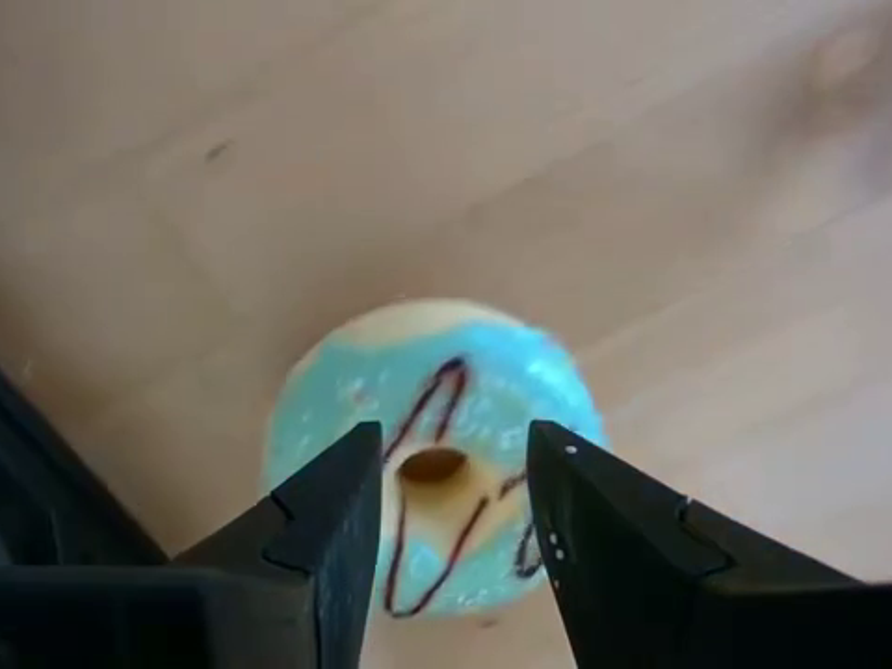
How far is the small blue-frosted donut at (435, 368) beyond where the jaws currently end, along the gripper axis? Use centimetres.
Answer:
1.6 cm
